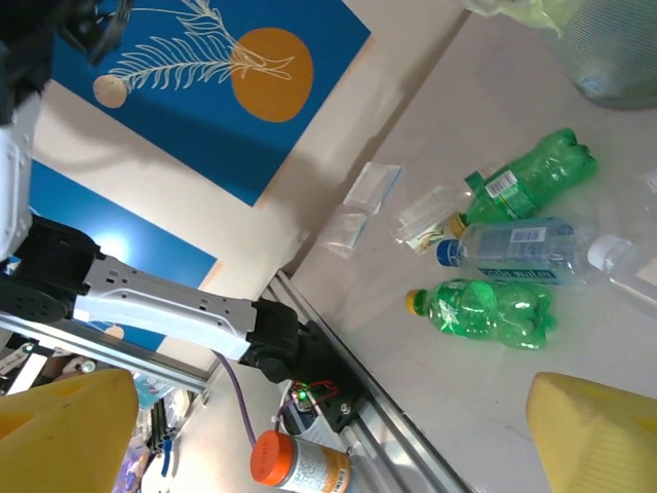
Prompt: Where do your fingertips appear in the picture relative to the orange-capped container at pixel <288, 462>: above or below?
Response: above

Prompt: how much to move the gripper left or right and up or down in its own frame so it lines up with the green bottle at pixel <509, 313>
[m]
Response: right: 0.163 meters and down: 0.146 meters

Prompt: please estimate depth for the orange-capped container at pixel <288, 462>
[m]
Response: 0.415 meters

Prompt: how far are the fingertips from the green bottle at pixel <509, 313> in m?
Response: 0.319 meters

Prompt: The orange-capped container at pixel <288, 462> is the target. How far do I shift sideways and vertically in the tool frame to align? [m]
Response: left: 0.042 meters and down: 0.314 meters

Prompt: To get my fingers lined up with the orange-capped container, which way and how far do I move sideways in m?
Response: left: 0.042 meters

